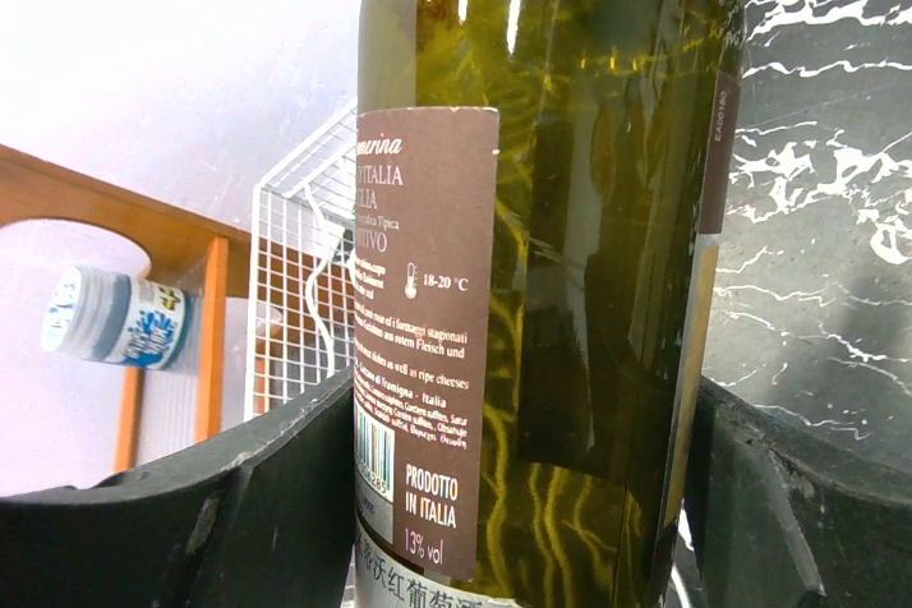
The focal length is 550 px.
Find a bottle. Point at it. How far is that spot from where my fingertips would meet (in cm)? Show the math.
Where the fingertips would meet: pixel (522, 378), depth ≈ 14.9 cm
Bottle: pixel (547, 107), depth ≈ 7.8 cm
Forward = object depth − fingertip depth = 7.8 − 14.9 = -7.1 cm
Right of the fingertips ≈ 0.5 cm
Down from the fingertips ≈ -4.7 cm
Distance = √(forward² + right² + down²) = √((-7.1)² + 0.5² + (-4.7)²) = 8.5 cm
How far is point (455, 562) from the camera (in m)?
0.09
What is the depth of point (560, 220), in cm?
8.2
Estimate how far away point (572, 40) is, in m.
0.08
